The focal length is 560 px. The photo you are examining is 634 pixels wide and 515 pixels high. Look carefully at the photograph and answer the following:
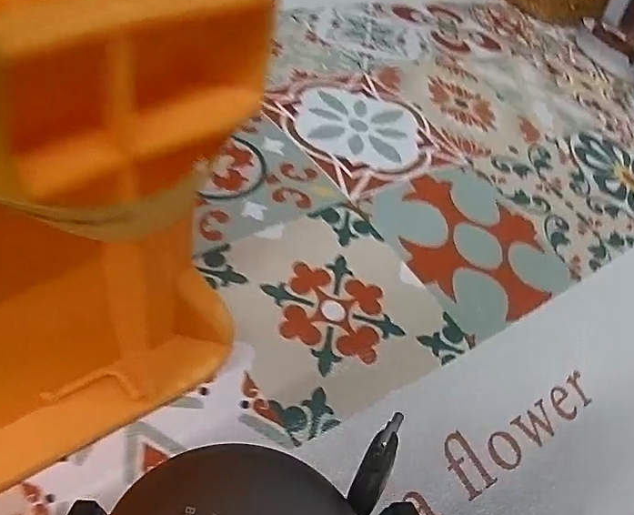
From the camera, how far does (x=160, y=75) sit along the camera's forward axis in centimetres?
9.7

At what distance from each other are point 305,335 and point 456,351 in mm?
66

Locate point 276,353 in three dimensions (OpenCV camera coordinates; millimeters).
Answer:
(-16, 37, 211)

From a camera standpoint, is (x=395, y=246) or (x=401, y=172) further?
(x=401, y=172)

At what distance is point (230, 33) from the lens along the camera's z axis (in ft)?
0.32

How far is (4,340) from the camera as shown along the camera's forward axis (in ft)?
0.42

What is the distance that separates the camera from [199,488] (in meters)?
0.09

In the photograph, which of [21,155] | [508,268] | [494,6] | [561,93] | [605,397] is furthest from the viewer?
[494,6]

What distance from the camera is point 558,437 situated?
214mm

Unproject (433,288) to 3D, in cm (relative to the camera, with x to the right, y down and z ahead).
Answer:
(5.3, 1.3, 25.0)

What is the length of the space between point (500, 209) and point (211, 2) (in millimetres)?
246

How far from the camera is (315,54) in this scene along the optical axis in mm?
373

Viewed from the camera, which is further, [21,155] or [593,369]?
[593,369]

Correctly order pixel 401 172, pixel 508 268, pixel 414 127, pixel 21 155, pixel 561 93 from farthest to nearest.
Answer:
1. pixel 561 93
2. pixel 414 127
3. pixel 401 172
4. pixel 508 268
5. pixel 21 155

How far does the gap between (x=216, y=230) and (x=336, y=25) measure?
0.808 feet

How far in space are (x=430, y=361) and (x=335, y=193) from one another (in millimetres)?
98

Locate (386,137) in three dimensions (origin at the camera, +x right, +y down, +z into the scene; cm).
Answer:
(4.1, -7.0, 31.9)

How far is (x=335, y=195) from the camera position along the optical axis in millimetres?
276

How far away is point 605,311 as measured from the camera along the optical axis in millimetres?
271

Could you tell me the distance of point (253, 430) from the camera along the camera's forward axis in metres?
0.19

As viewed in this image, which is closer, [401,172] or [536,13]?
[401,172]

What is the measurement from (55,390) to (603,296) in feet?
0.88

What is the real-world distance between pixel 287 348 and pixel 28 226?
4.93 inches
